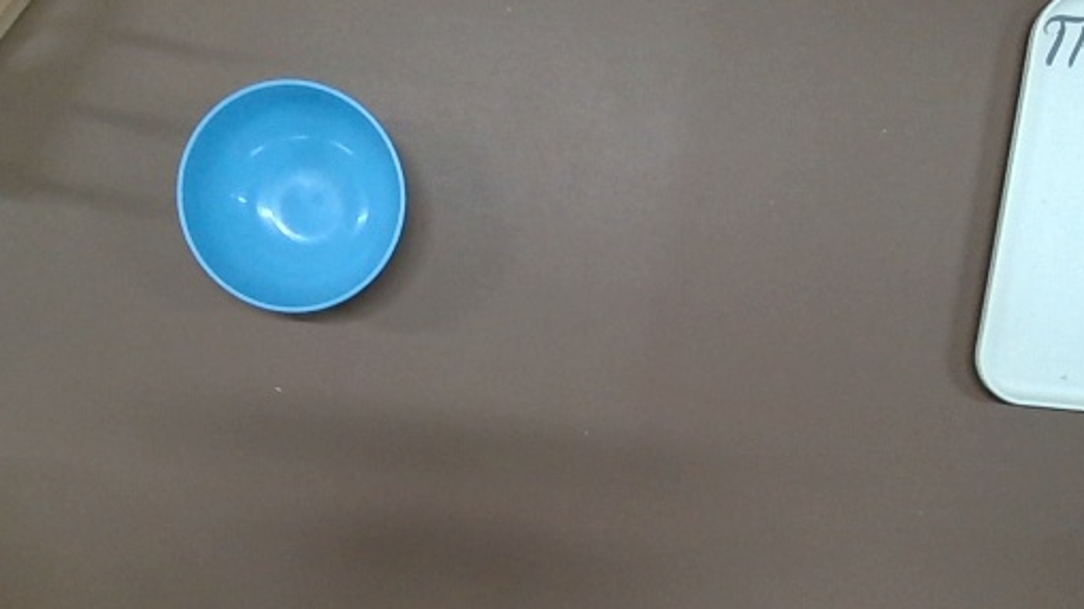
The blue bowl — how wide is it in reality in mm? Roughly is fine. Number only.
134
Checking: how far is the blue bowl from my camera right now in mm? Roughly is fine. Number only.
516
